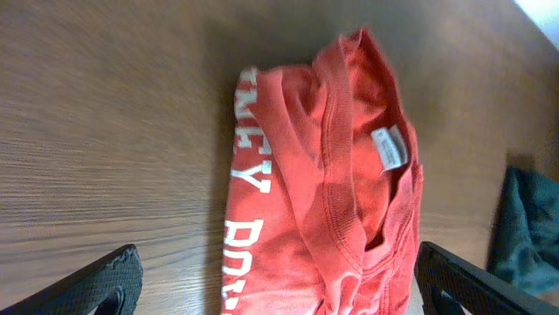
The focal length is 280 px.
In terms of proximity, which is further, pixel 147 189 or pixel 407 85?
pixel 407 85

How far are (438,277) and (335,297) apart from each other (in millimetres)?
145

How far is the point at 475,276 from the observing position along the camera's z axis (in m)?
0.069

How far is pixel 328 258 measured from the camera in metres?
0.202

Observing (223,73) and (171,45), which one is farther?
(223,73)

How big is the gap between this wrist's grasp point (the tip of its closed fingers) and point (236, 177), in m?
0.113

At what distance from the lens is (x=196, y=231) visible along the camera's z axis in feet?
0.669

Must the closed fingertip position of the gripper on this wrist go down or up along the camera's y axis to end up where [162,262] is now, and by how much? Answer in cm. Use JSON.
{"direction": "down", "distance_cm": 3.7}

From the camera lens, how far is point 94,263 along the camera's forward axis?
0.077 m

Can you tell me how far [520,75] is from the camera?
0.552m

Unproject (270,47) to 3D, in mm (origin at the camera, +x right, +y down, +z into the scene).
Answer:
(-8, -90, 232)

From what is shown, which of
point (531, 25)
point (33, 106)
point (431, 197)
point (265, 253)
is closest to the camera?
point (33, 106)

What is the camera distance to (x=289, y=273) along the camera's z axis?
0.686 feet

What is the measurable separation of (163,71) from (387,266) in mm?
223

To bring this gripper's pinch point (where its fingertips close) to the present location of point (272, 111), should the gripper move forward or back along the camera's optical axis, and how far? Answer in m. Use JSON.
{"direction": "forward", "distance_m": 0.087}

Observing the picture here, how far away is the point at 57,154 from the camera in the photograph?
157 millimetres

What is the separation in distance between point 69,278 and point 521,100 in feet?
2.447

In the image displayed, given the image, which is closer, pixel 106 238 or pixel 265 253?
pixel 106 238

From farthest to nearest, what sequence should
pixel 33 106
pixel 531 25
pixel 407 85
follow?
pixel 531 25, pixel 407 85, pixel 33 106

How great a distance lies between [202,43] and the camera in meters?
0.200

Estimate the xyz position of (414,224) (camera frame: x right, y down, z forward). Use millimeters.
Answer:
(121, 59, 254)

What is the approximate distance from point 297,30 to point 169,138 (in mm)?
144

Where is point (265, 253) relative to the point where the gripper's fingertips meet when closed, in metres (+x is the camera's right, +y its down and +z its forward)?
(-0.009, 0.035, 0.110)

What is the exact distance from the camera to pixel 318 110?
0.191 metres

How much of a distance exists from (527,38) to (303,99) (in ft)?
2.123

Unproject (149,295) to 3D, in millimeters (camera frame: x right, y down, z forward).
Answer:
(-87, 91, 188)

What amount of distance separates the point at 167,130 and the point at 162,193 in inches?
1.66
